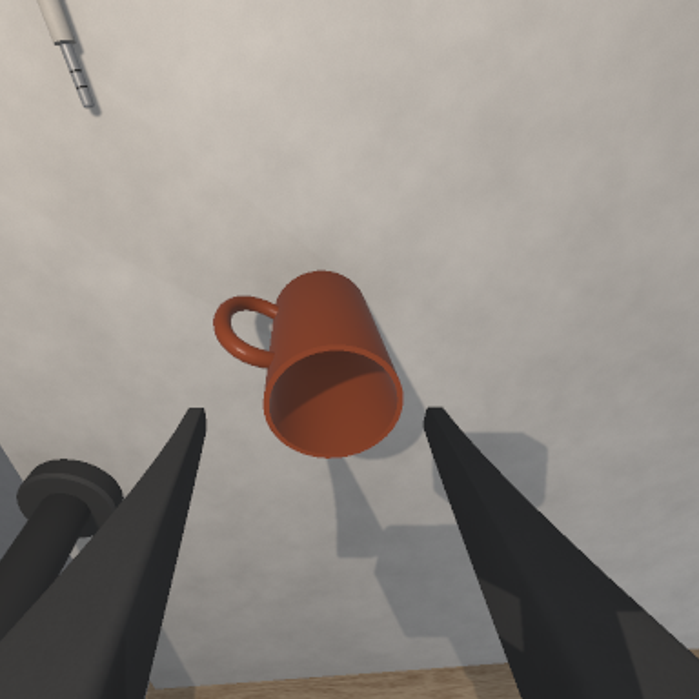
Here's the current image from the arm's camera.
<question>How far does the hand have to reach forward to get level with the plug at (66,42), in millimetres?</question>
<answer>It's 155 mm.</answer>
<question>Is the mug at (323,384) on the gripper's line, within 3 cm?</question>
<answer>no</answer>
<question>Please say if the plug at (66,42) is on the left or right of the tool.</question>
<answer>It's left for the plug at (66,42).</answer>
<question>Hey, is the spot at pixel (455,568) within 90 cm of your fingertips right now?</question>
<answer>yes</answer>
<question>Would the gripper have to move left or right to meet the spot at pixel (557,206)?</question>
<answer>Pretty sure it's right.</answer>
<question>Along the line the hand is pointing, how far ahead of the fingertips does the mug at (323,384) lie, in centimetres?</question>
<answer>10.6 cm.</answer>
